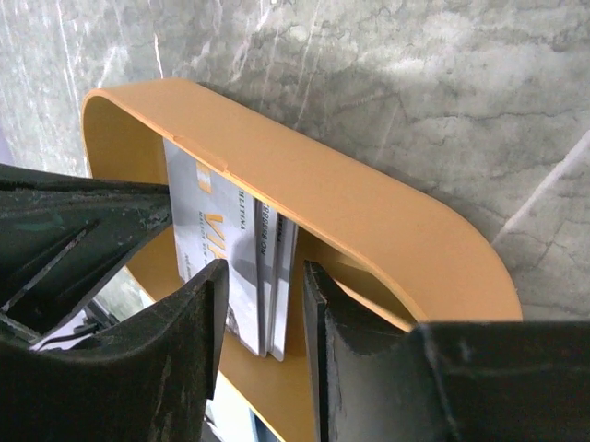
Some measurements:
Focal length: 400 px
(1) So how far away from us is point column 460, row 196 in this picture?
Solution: 11.1 cm
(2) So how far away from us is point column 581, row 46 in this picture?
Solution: 8.1 cm
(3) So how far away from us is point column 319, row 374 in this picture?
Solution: 8.8 cm
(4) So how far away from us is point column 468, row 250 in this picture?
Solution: 10.0 cm
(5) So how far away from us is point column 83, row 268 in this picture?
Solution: 16.8 cm
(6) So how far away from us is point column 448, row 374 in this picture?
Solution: 3.2 cm
